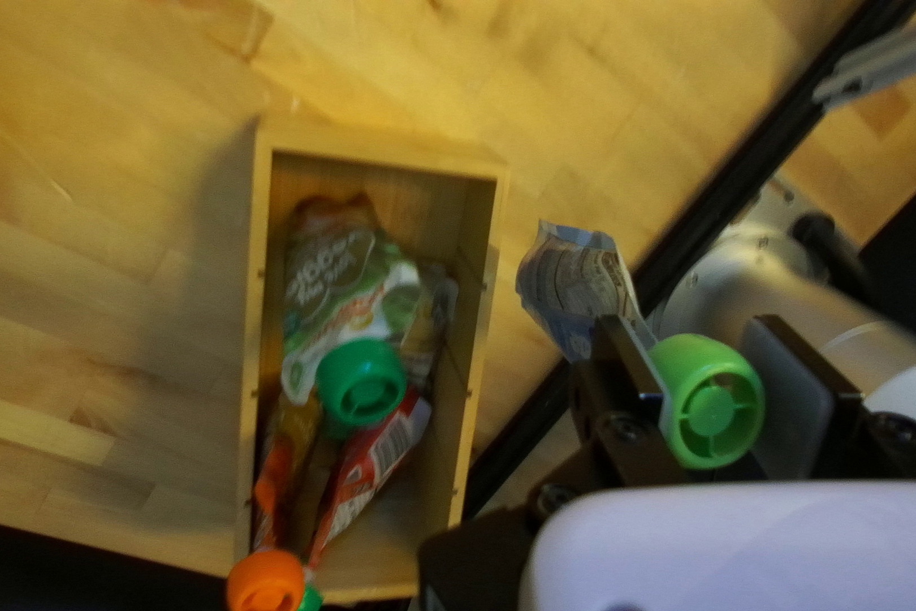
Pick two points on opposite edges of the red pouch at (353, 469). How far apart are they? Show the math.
Physical size ≈ 3.0 cm
Edge pixels: (340, 458), (378, 489)
Size in pixels = sqrt((378 - 340)^2 + (489 - 458)^2) = 49 px
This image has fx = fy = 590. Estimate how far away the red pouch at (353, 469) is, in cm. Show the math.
Depth = focal length * physical size / size in pixels = 590 * 3.0 / 49 = 36.1 cm
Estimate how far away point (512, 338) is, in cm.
42.7
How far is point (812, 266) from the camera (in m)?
0.43
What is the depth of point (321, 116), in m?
0.33
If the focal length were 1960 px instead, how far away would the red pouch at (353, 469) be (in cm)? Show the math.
Depth = focal length * physical size / size in pixels = 1960 * 3.0 / 49 = 120.0 cm
